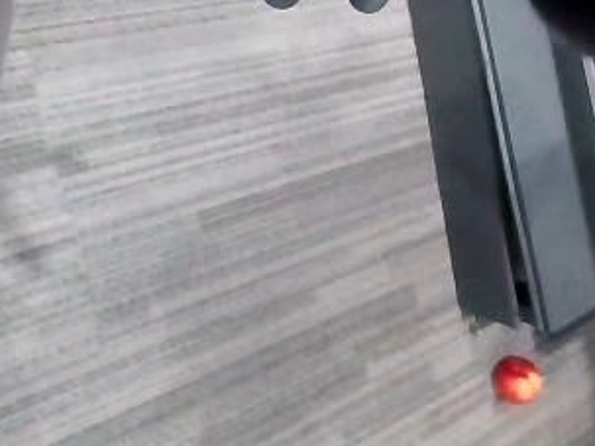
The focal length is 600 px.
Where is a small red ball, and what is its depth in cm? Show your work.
Pixel: (515, 376)
Edges: (493, 380), (542, 380)
Size in pixels = 542 - 493 = 49 px
True size ≈ 6.6 cm
Depth = focal length * true size / size in pixels = 600 * 6.6 / 49 = 80.8 cm
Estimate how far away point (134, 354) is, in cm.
62.1
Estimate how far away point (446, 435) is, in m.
0.787
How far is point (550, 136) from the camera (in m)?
0.716
